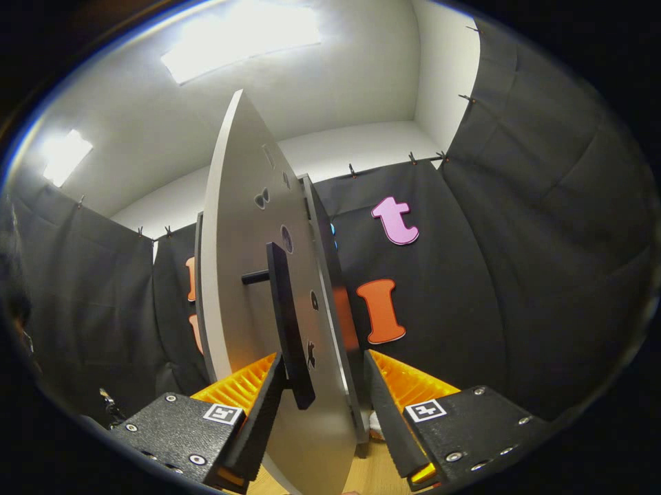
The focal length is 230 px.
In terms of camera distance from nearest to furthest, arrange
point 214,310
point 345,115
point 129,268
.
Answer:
point 214,310, point 129,268, point 345,115

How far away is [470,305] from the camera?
0.634 meters

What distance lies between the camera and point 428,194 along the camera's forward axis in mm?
860

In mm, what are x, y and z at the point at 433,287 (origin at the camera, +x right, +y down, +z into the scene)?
(357, 155, 700)

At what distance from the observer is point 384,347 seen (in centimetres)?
65.5

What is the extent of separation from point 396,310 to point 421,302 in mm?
88

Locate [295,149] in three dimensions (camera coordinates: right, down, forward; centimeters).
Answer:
(-33.8, -109.6, 197.6)

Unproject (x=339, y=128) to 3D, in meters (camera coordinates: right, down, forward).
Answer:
(0.102, -1.390, 1.997)

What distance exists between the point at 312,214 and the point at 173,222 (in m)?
2.163

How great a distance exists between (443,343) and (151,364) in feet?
4.555

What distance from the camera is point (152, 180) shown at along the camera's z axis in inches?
78.58

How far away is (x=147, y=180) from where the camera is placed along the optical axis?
195.6cm

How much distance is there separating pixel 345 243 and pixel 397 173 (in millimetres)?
457

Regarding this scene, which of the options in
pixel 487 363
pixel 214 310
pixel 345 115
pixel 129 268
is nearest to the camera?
pixel 214 310

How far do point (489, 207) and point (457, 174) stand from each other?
26.0 centimetres

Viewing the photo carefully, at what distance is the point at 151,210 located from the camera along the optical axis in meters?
2.056

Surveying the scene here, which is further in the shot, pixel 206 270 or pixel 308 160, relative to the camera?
pixel 308 160

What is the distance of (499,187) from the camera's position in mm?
584

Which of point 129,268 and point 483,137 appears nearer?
point 483,137

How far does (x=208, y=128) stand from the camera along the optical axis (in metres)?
1.609

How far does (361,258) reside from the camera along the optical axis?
0.807 metres

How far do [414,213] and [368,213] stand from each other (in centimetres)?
18.7

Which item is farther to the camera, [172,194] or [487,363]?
[172,194]
